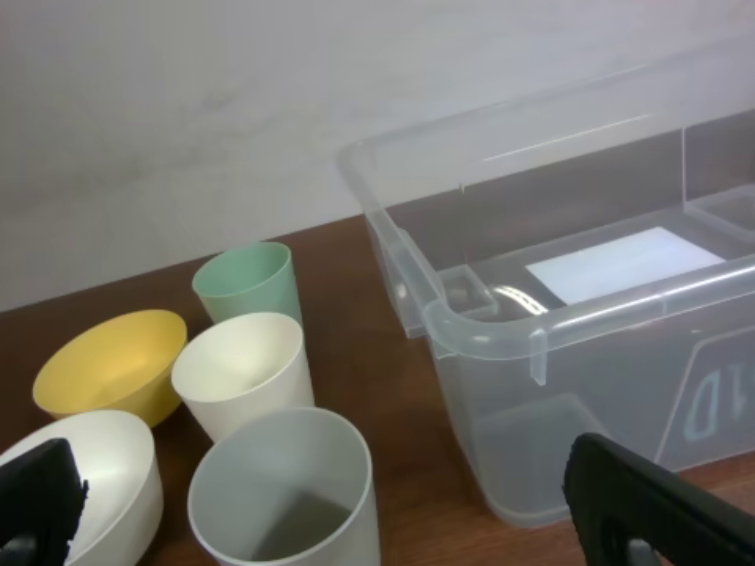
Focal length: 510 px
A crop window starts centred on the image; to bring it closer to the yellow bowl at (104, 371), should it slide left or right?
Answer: left
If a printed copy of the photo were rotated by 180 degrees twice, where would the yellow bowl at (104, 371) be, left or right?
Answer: left
